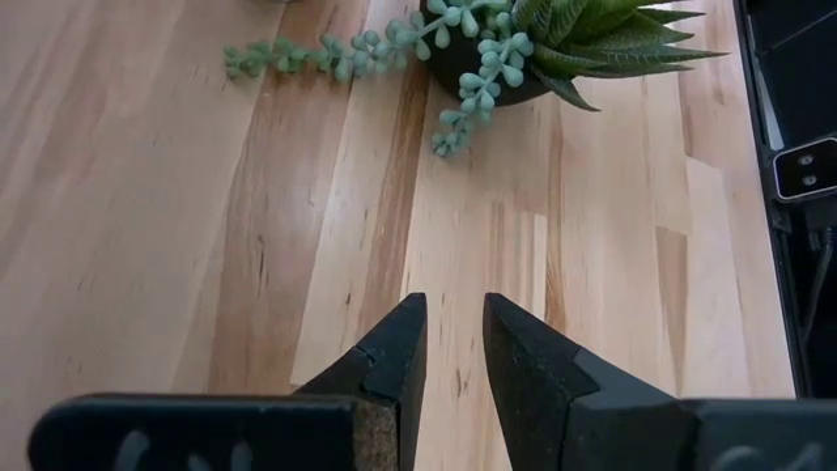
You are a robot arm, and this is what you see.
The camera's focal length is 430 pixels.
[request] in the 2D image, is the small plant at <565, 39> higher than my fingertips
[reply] yes
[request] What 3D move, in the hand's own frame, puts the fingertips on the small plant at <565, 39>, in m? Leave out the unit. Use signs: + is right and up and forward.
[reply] [0.054, 0.075, 0.113]
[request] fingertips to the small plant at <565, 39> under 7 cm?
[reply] no
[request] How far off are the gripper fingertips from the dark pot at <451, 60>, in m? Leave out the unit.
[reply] 0.160
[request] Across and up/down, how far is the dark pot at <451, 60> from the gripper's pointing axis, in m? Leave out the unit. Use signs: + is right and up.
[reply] [0.005, 0.068]
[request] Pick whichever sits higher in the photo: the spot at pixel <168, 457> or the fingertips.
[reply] the fingertips
